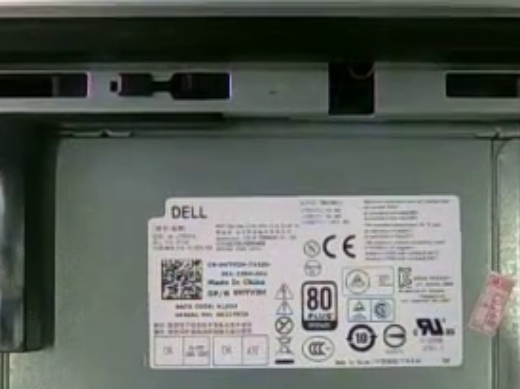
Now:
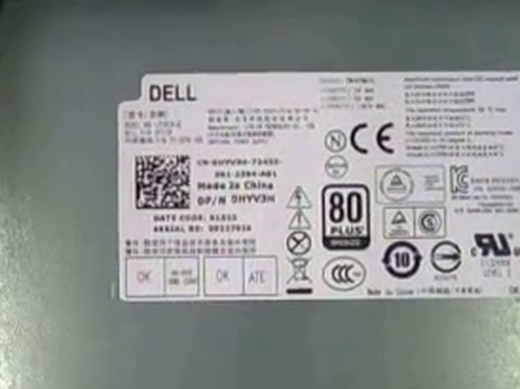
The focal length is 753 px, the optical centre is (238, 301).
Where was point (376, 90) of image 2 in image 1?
[343, 209]
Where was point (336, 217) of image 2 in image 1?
[312, 306]
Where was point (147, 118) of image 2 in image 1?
[170, 231]
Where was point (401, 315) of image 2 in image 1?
[361, 380]
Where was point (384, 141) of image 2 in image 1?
[348, 248]
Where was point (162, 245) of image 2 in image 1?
[181, 327]
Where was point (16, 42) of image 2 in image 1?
[71, 173]
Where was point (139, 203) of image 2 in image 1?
[164, 295]
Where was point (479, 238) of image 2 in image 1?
[419, 321]
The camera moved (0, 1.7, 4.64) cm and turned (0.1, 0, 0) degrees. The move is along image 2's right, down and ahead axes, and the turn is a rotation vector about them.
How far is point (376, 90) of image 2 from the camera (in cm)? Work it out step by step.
Match in image 1: (343, 209)
Lens distortion: small
With the camera's turn undone = (343, 209) rotated by (-0.1, 0, 0) degrees = (343, 210)
Shift in y = 210 − 90 = 120 px
Pixels from centre = 210 − 301 = -91 px
Depth = (focal length × move down − pixels from centre × move ahead) ÷ shift = (753 × 1.7 − (-91) × 4.64) ÷ 120 = (1280.1 − (-422.24)) ÷ 120 = 1702.34 ÷ 120 = 14.2 cm
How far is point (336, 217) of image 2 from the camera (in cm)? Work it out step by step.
Match in image 1: (312, 306)
Lens distortion: small
With the camera's turn undone = (312, 306) rotated by (-0.1, 0, 0) degrees = (312, 307)
Shift in y = 307 − 217 = 90 px
Pixels from centre = 307 − 301 = 6 px
Depth = (focal length × move down − pixels from centre × move ahead) ÷ shift = (753 × 1.7 − 6 × 4.64) ÷ 90 = (1280.1 − 27.84) ÷ 90 = 1252.26 ÷ 90 = 13.9 cm
